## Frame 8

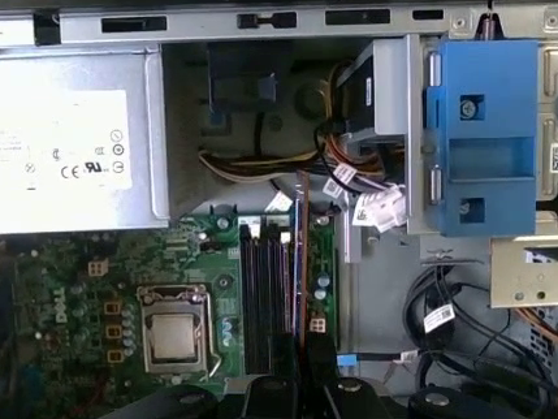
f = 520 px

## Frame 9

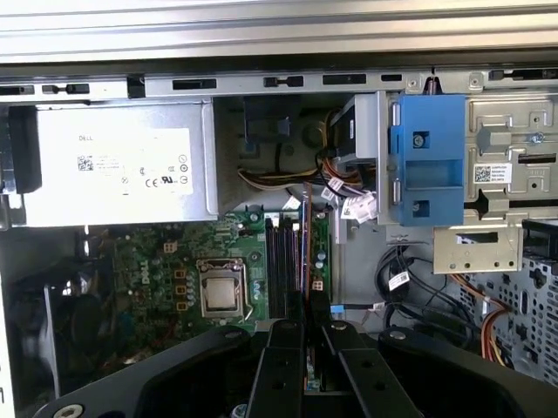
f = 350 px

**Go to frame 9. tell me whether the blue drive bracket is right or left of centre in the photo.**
right

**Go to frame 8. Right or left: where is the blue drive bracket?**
right

